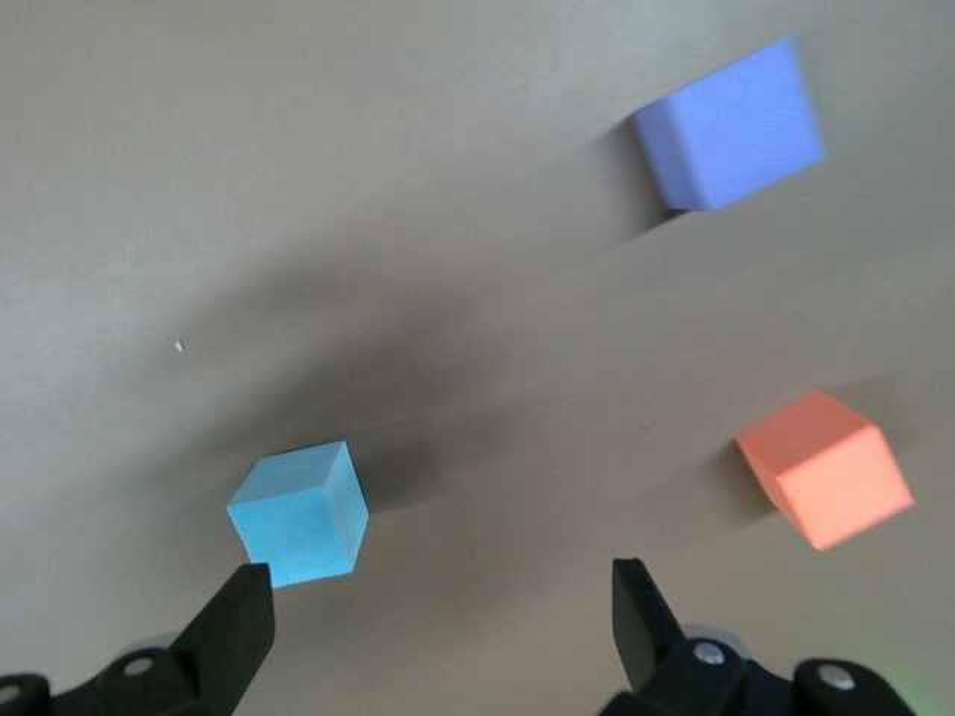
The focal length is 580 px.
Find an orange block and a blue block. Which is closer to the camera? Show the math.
Orange block: at (824, 466), depth ≈ 33.1 cm
Blue block: at (737, 130), depth ≈ 27.6 cm
Compare the depths: 27.6 < 33.1
Answer: blue block
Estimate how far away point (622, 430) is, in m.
0.386
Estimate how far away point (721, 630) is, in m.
0.438
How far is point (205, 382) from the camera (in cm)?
36.6
